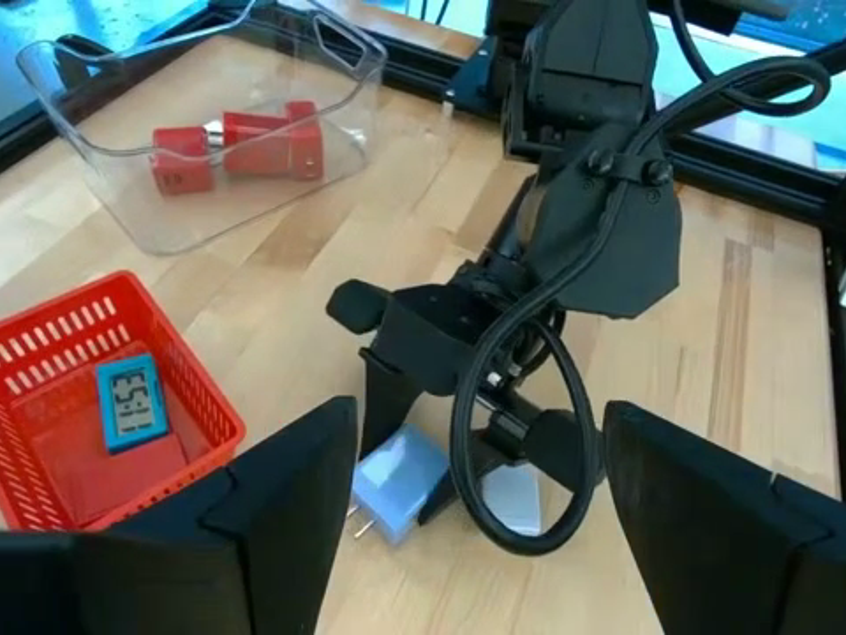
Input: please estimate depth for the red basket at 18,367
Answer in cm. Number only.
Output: 35.1
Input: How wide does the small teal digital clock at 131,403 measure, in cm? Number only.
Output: 3.7
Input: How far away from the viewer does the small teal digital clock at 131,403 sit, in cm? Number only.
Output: 35.6
